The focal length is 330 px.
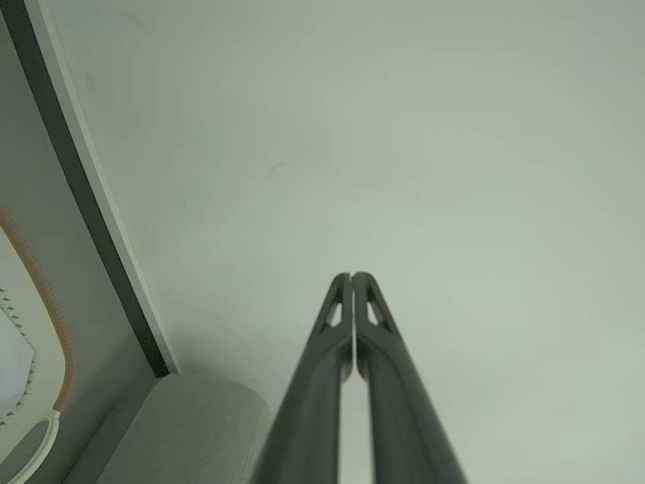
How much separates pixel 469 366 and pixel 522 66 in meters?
0.631

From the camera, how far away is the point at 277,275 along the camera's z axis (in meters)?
0.669

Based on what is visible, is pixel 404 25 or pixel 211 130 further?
pixel 211 130

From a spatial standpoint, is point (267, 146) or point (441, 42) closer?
point (441, 42)

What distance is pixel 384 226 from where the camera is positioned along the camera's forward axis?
0.595m

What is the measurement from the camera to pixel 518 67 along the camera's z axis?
0.451 meters

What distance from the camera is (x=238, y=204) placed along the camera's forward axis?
59.8 centimetres

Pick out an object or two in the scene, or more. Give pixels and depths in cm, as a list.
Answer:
- pale wall (453, 169): 53.1 cm

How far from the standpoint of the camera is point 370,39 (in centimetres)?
45.5

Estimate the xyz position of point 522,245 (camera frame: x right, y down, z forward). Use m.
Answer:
(0.373, 0.005, 0.585)

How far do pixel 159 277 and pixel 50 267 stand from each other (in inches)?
7.17

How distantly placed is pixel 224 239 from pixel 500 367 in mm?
693

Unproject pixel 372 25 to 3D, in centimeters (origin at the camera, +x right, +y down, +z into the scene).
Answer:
(6.8, -29.4, 44.7)

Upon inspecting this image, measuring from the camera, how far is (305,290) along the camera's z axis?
0.682m

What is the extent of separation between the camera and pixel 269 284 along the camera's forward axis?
683mm

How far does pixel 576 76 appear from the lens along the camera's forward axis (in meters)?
0.446

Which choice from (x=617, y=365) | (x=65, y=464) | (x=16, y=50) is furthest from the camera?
(x=617, y=365)

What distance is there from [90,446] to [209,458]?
0.796 ft
